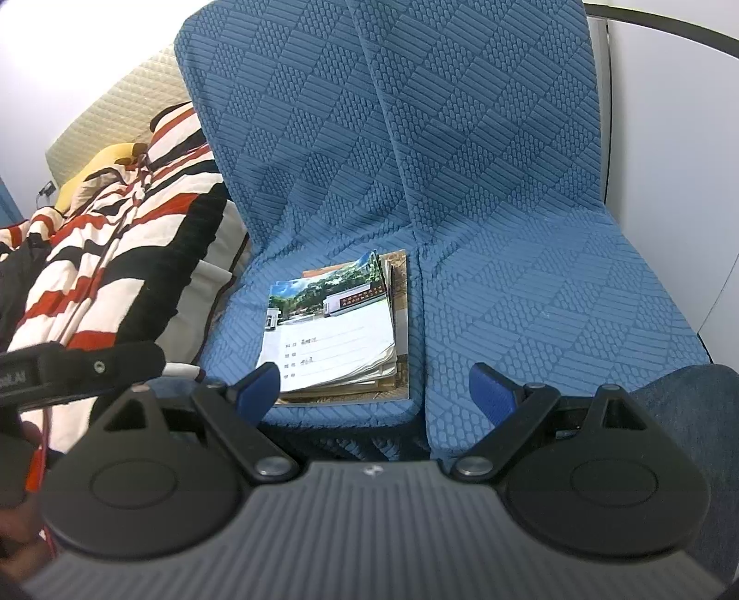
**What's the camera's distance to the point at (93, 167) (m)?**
~1.195 m

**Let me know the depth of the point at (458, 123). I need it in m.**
~0.480 m

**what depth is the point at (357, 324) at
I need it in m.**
~0.431 m

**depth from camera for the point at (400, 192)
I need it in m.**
~0.598 m

